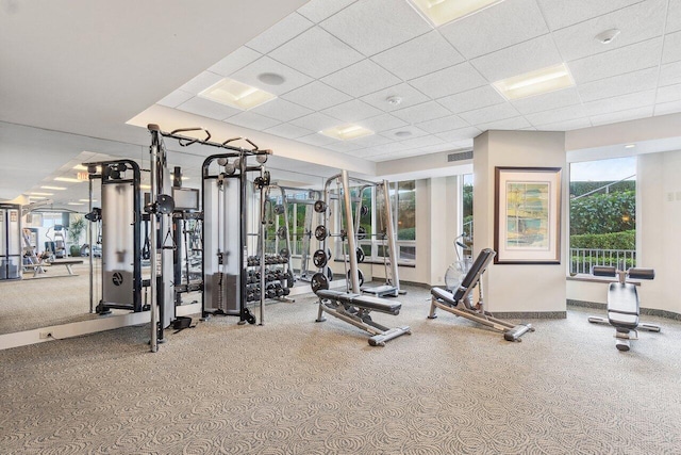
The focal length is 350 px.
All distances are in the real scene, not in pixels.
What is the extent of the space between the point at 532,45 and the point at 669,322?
4677mm

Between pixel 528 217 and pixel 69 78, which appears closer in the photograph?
pixel 69 78

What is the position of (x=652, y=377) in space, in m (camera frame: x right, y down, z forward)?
(2.77, 1.33, 3.09)

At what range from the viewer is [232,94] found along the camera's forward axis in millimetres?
4215

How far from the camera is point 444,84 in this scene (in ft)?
12.2

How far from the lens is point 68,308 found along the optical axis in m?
4.46

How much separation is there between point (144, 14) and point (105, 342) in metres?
3.59

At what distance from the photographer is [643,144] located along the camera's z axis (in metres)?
4.81

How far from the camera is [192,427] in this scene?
2.28 meters

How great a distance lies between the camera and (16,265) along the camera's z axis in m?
4.05

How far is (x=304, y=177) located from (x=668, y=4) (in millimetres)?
5566

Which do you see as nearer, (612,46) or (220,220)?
(612,46)

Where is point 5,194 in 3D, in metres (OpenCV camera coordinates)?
(-3.75, -0.37, 3.91)

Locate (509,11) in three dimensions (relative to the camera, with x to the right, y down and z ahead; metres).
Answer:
(1.20, -1.53, 2.47)

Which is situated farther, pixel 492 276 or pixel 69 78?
pixel 492 276

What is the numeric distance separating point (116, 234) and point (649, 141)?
728 centimetres

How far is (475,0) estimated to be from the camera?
2436mm

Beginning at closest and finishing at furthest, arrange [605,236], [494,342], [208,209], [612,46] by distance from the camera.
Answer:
[612,46]
[494,342]
[208,209]
[605,236]

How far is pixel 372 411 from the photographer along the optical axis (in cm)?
249

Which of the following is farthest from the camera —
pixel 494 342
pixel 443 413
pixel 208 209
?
pixel 208 209

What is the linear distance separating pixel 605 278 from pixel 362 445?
15.7ft

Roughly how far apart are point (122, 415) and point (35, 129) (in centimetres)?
347

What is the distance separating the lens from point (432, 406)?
2.57m
